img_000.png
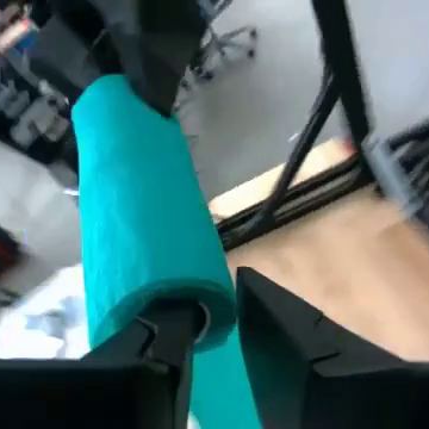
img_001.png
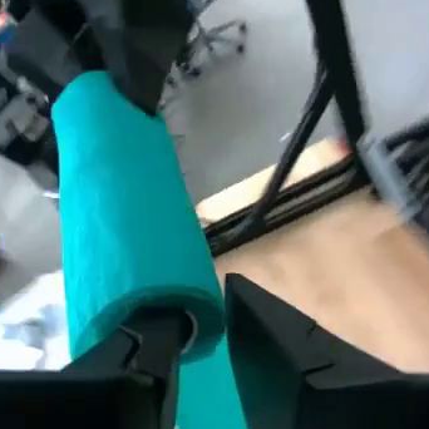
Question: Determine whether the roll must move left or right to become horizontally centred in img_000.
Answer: right

